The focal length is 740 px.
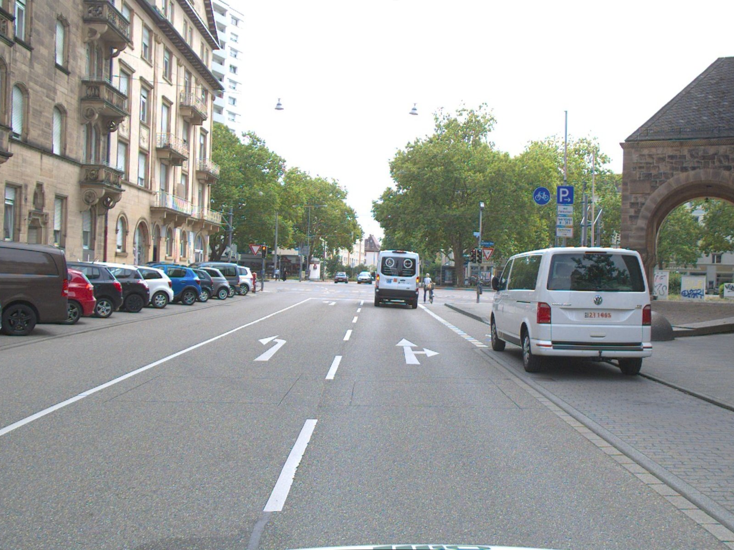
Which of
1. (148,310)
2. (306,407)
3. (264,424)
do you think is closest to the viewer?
(264,424)

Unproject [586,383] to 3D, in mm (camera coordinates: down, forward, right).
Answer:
(1498, 10595, 3167)

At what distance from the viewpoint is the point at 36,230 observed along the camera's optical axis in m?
31.2

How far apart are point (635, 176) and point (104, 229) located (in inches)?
1000

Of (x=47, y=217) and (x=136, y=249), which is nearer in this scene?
(x=47, y=217)

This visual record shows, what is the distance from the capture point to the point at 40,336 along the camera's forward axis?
1639cm

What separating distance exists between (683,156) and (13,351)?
25.4 metres

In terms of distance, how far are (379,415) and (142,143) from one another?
3868 centimetres

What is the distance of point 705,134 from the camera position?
2916cm

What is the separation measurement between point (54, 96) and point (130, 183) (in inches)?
402

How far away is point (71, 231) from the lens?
110ft

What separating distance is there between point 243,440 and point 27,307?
1089 centimetres

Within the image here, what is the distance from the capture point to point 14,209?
28594 millimetres

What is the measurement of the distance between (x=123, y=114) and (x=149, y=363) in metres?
27.2

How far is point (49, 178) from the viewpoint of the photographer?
31.1 m

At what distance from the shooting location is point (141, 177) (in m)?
44.0

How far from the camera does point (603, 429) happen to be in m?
7.44

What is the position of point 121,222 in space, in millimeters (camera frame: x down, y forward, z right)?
(-2694, 40496, -13256)

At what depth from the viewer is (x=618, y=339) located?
11.1m

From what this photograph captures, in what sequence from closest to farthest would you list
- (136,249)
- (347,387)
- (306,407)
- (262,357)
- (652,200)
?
(306,407) < (347,387) < (262,357) < (652,200) < (136,249)

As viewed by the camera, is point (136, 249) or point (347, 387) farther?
point (136, 249)

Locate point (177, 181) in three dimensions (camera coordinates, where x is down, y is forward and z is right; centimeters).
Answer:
(-611, 5122, -1294)

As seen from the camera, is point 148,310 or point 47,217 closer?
point 148,310
